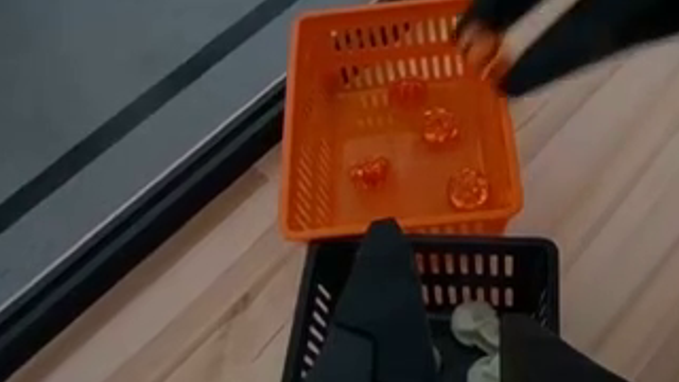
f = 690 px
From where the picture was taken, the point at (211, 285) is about 39 centimeters away.
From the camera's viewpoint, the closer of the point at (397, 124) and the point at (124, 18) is the point at (397, 124).
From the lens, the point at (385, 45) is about 42 centimeters away.
